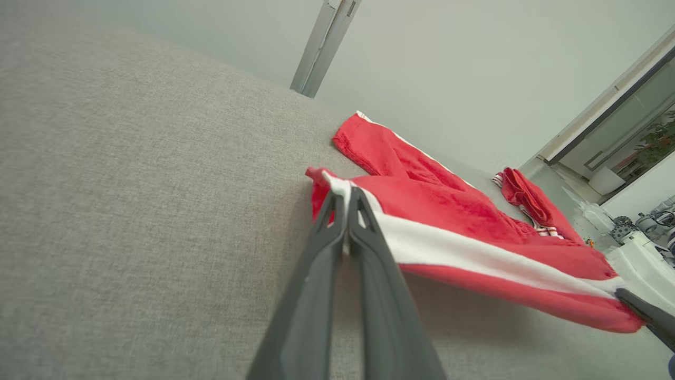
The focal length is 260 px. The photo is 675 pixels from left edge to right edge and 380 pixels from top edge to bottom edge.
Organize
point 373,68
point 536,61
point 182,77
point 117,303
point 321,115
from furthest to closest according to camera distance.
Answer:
point 536,61, point 373,68, point 321,115, point 182,77, point 117,303

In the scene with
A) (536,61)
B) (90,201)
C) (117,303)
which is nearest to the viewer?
(117,303)

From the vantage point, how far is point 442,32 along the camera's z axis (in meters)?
0.66

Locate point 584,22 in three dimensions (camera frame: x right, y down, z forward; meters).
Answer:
(0.714, -0.459, 0.694)

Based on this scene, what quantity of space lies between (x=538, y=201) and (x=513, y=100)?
1.738ft

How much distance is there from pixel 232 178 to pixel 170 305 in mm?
97

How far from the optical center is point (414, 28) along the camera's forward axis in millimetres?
645

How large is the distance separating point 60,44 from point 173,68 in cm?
9.4

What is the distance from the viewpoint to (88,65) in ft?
0.70

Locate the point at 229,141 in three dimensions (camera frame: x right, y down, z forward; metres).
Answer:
(-0.095, -0.036, 0.227)

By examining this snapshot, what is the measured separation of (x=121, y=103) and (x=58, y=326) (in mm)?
168

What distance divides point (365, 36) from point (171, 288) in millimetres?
681

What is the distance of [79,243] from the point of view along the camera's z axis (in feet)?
0.41

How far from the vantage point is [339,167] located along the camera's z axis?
278mm

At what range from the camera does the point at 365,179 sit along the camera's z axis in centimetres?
25.6

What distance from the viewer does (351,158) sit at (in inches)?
11.82

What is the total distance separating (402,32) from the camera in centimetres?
64.8

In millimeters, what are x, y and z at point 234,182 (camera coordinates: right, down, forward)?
(-79, 0, 197)

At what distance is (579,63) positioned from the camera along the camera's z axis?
781 mm

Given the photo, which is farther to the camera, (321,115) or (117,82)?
(321,115)

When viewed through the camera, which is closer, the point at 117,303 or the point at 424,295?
the point at 117,303

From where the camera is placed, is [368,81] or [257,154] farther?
[368,81]

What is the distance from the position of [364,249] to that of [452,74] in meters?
0.82
